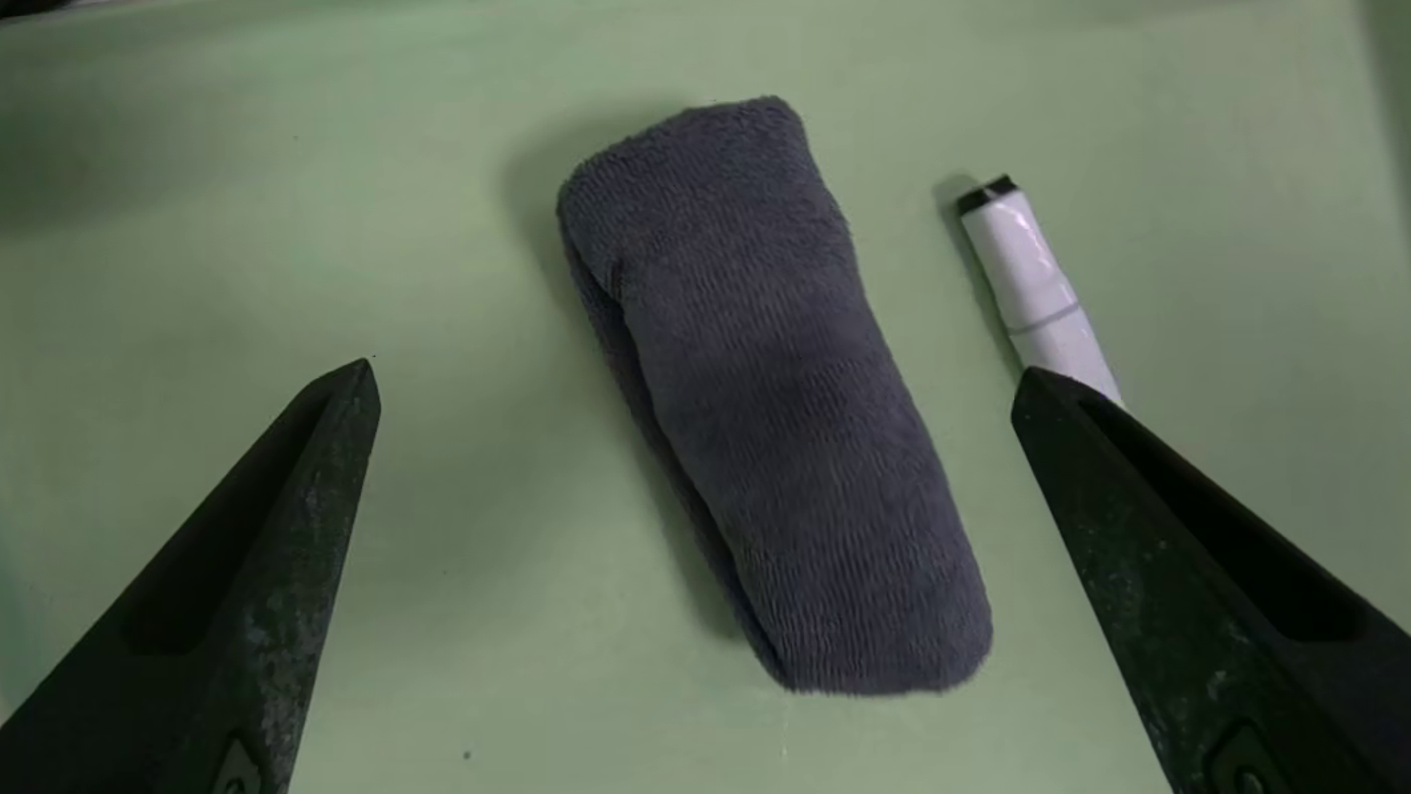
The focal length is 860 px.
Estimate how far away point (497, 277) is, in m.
0.20
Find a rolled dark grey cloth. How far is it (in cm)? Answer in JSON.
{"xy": [778, 412], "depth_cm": 16.3}
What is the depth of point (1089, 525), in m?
0.10
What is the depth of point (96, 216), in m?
0.19
